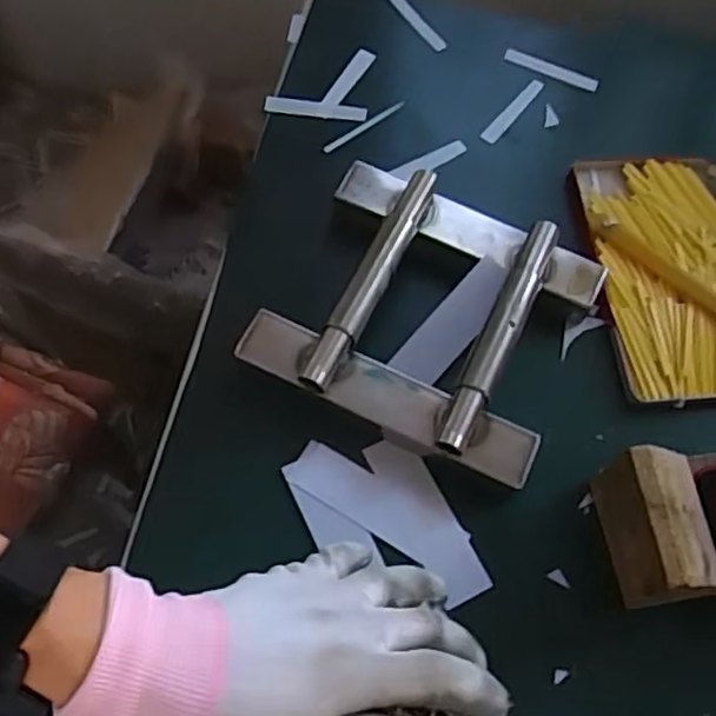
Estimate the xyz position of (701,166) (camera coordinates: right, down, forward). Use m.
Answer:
(0.271, -0.151, 0.599)

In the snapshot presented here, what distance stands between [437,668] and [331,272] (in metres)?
0.297

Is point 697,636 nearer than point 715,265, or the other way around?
point 697,636

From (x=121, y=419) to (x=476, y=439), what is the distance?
741 mm

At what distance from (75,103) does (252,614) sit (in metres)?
1.366

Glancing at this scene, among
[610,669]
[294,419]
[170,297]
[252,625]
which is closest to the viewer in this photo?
[252,625]

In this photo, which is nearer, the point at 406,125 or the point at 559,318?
the point at 559,318

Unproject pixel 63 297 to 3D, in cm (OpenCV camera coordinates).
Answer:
(-33.7, -6.9, 86.7)

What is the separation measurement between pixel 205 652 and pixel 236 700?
0.020m

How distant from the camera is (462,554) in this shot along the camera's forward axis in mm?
463

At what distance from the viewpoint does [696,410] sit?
51.3cm

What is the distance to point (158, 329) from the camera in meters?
0.884

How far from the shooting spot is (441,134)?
59.6 cm

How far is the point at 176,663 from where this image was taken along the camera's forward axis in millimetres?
273

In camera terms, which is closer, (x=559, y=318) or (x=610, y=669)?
(x=610, y=669)

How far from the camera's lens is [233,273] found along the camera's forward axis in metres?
0.538

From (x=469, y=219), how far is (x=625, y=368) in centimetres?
14.9

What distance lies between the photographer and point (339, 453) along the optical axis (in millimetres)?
484

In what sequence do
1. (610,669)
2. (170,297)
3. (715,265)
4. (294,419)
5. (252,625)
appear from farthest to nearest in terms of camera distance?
1. (170,297)
2. (715,265)
3. (294,419)
4. (610,669)
5. (252,625)

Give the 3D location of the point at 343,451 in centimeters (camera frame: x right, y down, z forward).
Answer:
(-0.9, 6.0, 48.6)

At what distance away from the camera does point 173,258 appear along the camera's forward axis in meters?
1.166

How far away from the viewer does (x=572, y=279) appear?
0.520 meters

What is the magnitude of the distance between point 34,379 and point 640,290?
0.545 metres
